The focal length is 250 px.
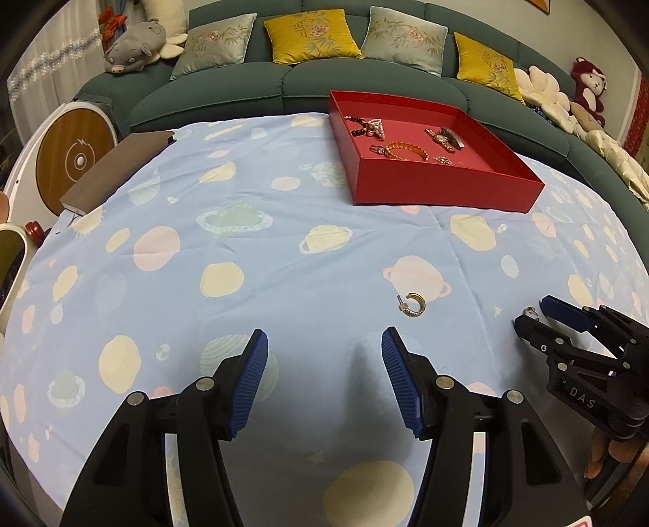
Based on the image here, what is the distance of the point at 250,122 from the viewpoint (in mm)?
344

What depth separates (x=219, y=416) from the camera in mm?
64

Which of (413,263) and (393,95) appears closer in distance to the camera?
(413,263)

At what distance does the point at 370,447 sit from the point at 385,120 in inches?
17.26

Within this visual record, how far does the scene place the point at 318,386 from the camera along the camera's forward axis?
5.35 inches

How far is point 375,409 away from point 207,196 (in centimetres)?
24.2

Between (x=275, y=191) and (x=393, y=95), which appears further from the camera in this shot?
(x=393, y=95)

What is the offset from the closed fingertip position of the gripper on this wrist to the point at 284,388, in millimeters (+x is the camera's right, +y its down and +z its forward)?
(-24, 33, 4)

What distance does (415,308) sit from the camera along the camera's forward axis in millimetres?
168

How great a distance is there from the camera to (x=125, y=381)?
12.2 cm

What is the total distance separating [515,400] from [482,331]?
11.0 cm

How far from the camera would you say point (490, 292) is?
17.6cm

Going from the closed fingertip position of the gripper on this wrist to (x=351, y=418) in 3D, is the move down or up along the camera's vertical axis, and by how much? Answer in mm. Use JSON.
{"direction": "down", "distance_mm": 48}

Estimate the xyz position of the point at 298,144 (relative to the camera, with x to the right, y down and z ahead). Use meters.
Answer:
(-0.036, -0.164, 0.294)

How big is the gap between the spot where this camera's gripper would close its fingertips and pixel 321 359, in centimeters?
2.4

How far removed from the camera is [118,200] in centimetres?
23.6

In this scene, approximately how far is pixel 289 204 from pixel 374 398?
17.6 centimetres

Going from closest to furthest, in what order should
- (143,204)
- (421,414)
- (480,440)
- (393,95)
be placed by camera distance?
(421,414), (480,440), (143,204), (393,95)

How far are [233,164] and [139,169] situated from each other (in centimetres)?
17.5

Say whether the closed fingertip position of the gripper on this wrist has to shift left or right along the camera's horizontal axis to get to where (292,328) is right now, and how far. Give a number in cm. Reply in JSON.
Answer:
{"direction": "left", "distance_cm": 2.1}

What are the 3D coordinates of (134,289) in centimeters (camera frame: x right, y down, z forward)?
(-16.0, 1.4, 16.6)

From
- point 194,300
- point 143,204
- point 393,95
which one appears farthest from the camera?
point 393,95

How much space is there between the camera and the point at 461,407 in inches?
2.46

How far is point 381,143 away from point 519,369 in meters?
0.311

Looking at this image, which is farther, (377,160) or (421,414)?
(377,160)

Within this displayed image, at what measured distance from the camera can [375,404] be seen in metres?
0.130

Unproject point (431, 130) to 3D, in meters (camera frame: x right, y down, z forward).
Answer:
(0.179, -0.240, 0.349)
